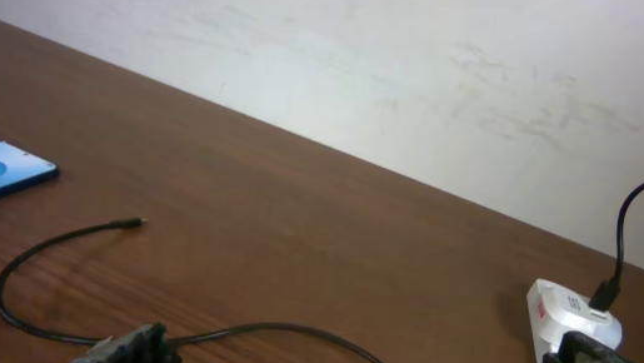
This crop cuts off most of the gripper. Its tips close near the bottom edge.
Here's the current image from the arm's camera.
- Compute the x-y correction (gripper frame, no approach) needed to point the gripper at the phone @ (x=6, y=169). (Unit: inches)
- The gripper should go 12.6 in to the left and 2.1 in down.
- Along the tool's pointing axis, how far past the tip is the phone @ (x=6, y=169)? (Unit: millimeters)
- Approximately 262 mm.
